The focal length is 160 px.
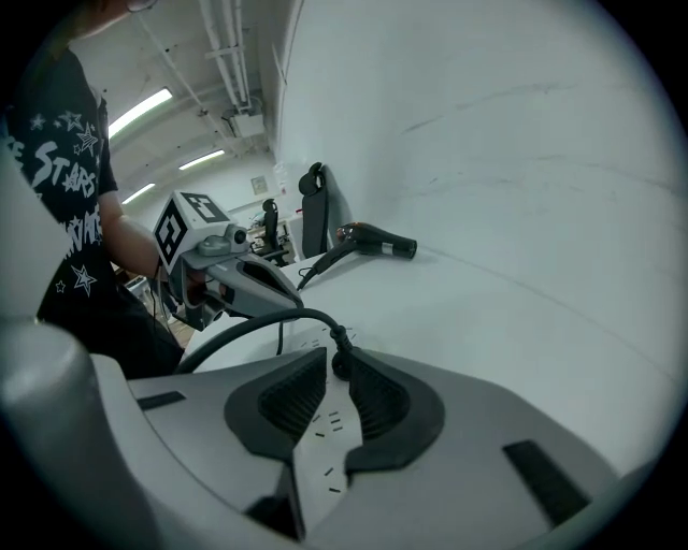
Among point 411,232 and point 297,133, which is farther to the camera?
point 297,133

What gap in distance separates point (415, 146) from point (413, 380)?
0.440 m

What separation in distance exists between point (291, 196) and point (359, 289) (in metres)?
1.273

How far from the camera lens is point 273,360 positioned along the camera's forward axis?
0.081 metres

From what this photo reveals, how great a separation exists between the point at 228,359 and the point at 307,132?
1.327m

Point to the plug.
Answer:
[342,363]

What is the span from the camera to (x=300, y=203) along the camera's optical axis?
129.3 cm

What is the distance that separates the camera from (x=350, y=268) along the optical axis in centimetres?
40.2

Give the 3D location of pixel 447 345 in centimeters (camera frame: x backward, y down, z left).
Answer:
(-15.7, 8.5, -12.0)

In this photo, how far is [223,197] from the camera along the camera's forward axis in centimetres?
360.6

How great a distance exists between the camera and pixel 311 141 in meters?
0.932

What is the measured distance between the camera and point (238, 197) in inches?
148.55

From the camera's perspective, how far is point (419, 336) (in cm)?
18.0

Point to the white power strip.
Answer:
[324,430]

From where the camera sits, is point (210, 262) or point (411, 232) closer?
point (210, 262)

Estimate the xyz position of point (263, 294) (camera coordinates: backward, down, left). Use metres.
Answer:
(-0.150, 0.024, 0.078)

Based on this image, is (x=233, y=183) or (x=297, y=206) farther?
(x=233, y=183)

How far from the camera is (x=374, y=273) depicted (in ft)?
1.147

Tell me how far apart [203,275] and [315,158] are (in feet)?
3.754
